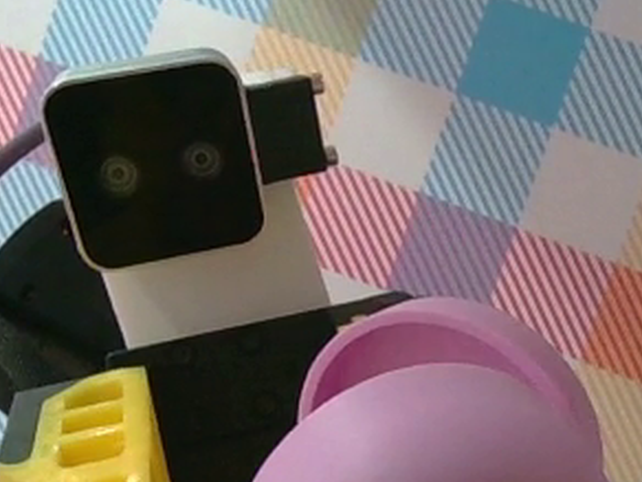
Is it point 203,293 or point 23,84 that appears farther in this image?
point 23,84

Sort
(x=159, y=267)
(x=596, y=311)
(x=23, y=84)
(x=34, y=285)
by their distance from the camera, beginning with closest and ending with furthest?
(x=159, y=267) → (x=34, y=285) → (x=596, y=311) → (x=23, y=84)

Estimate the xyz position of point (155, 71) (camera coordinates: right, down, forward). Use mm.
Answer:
(-33, -34, 186)

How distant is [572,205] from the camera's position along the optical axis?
714 millimetres

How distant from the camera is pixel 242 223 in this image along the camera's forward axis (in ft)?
0.649

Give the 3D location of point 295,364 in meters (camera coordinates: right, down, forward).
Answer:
(-0.006, 0.029, 0.204)

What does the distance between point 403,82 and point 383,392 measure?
2.229ft

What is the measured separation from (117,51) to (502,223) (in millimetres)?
360

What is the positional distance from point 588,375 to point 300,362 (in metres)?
0.555

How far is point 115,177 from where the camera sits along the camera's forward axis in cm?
19.1

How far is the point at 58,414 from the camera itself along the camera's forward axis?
0.160m

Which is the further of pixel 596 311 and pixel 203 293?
pixel 596 311

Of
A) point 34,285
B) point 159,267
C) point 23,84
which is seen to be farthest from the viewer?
point 23,84

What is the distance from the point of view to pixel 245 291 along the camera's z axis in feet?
0.689

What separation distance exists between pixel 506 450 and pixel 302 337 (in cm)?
13.3

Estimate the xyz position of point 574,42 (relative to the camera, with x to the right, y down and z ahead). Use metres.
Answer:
(0.212, -0.164, 0.724)

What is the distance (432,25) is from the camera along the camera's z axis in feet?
2.435

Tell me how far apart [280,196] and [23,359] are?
11.4 centimetres

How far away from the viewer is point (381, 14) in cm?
74.9

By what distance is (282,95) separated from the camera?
20.4 centimetres

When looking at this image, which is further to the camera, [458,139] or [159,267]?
[458,139]

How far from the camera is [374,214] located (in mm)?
738

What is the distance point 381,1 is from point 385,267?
22.3 cm
